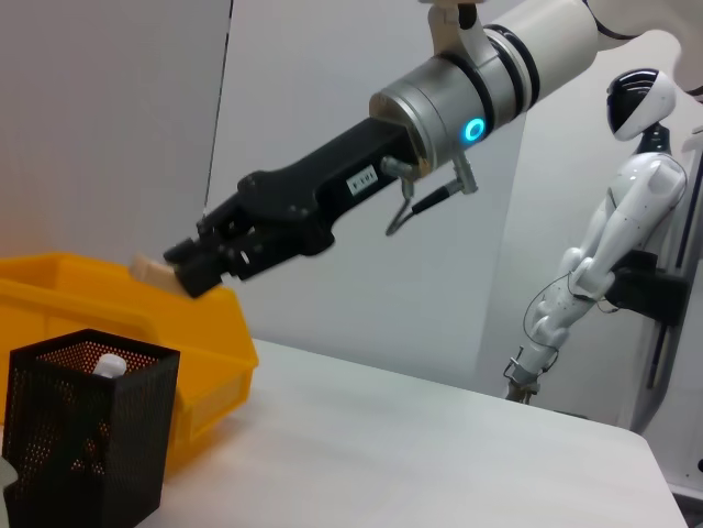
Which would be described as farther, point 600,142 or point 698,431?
point 600,142

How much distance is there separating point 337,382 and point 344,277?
16.9 centimetres

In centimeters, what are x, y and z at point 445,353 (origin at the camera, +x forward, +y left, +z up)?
(89.4, -13.4, -11.6)

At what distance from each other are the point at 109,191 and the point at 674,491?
1840 mm

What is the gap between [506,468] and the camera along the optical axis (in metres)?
0.627

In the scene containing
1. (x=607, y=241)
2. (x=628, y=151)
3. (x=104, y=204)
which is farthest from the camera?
(x=628, y=151)

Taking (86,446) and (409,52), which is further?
(409,52)

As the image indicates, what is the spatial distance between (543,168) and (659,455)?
1040 mm

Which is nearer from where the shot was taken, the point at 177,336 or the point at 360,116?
the point at 177,336

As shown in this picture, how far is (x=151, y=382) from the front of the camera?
1.333ft

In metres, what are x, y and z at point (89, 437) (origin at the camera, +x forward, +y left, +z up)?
(0.379, 0.143, -0.096)

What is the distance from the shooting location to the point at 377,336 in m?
0.909

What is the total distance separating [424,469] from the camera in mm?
593

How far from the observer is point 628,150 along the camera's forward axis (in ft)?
7.749

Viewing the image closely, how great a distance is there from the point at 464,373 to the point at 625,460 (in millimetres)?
243

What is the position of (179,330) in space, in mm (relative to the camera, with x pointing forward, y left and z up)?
(625, 154, -59)

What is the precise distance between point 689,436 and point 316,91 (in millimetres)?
1628

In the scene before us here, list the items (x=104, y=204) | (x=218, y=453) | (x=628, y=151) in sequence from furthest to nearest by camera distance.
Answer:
(x=628, y=151) → (x=104, y=204) → (x=218, y=453)

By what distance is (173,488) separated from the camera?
48.7cm

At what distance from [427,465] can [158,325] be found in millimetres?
278

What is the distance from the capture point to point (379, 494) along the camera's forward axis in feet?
1.742

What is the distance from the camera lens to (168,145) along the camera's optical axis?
80.9 cm

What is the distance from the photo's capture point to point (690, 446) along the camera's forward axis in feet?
6.328
